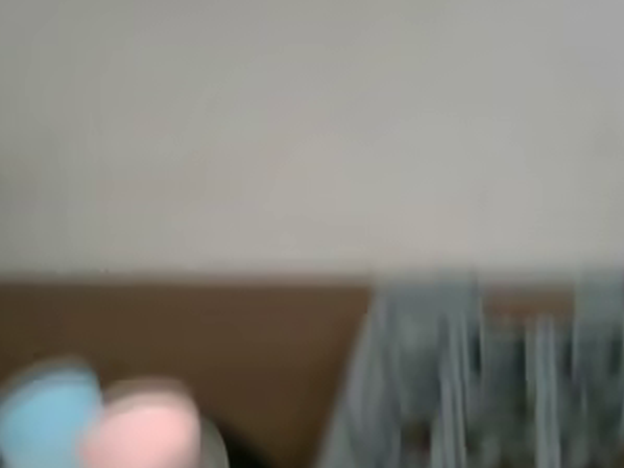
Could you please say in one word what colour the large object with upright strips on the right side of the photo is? Grey
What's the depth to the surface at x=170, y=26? 64.7 centimeters
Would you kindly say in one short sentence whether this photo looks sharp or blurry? The photo looks blurry.
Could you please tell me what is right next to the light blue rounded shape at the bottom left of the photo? A pink rounded shape is right next to it.
